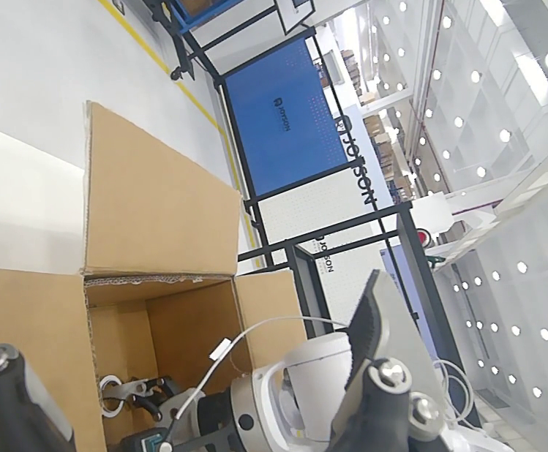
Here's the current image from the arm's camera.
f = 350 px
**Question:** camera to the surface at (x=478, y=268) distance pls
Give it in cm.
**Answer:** Approximately 561.7 cm.

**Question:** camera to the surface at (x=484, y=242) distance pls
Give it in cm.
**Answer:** Approximately 558.8 cm.

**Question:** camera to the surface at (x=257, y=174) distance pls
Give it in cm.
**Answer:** Approximately 358.5 cm.

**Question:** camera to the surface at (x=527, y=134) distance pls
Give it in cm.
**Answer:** Approximately 423.6 cm.

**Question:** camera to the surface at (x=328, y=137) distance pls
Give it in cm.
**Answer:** Approximately 348.2 cm.

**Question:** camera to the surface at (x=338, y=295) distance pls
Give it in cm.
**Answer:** Approximately 312.6 cm.

